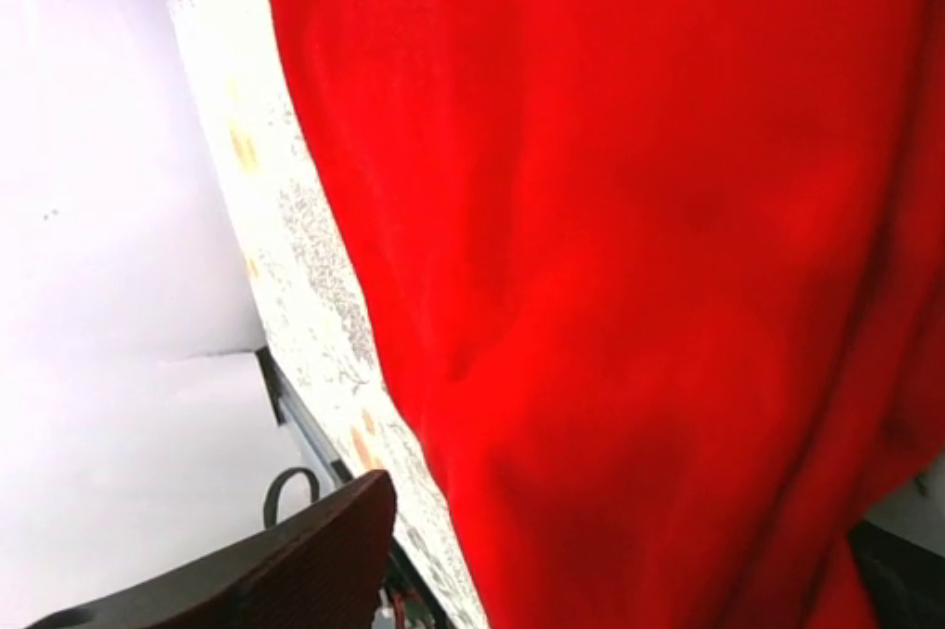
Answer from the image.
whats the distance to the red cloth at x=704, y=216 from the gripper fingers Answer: around 6.3 centimetres
